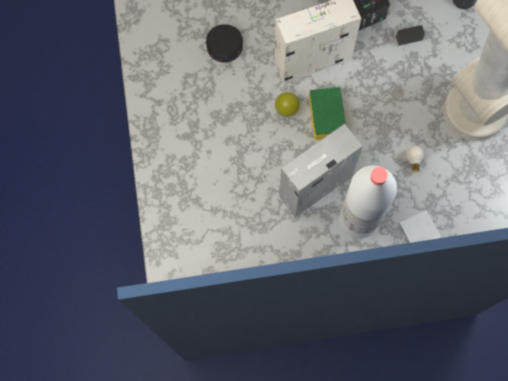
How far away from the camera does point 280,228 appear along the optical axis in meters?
1.745

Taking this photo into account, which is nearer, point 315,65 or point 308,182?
point 308,182

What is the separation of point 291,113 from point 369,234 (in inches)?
12.48

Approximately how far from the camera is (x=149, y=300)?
55.20 inches

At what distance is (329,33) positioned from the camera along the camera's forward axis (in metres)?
1.683

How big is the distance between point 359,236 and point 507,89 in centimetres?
42.9

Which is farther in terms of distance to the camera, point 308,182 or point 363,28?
point 363,28

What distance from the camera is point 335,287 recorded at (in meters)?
1.584

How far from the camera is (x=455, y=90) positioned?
179.5 cm

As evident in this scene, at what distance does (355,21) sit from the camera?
1669 mm

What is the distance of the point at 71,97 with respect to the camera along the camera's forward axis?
2764mm

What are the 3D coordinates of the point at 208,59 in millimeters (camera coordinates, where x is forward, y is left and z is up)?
(1862, 106, 303)

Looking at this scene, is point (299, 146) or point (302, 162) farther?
point (299, 146)

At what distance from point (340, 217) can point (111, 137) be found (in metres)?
1.214

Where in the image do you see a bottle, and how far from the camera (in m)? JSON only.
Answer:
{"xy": [367, 201], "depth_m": 1.501}

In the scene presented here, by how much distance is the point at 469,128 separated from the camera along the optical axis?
5.803ft

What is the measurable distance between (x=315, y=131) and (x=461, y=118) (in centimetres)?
32.5

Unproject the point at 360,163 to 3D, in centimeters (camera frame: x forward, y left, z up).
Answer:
(178.5, -23.7, 6.1)
